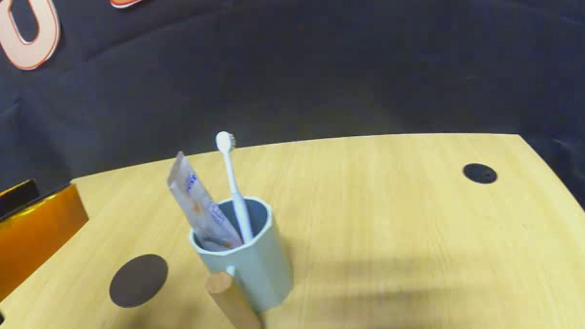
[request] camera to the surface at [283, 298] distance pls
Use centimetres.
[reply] 26.0
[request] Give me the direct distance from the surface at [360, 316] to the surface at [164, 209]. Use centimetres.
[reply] 35.3
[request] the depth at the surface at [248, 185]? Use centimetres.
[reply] 45.3
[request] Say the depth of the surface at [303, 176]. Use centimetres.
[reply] 44.7
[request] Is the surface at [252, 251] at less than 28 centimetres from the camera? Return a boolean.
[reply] True
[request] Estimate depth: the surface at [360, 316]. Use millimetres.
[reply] 228
